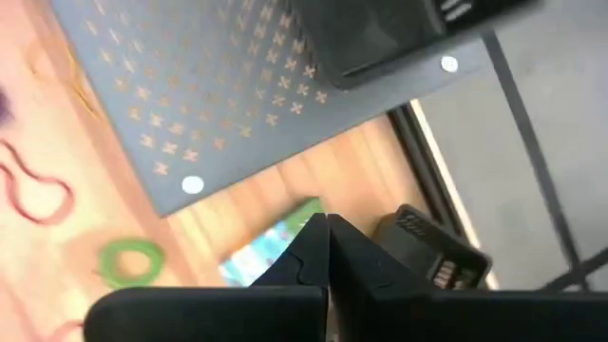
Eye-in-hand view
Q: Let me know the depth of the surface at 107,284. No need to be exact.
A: 279 millimeters
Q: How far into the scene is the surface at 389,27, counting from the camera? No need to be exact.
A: 187 millimeters
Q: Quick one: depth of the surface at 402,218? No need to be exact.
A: 316 millimeters
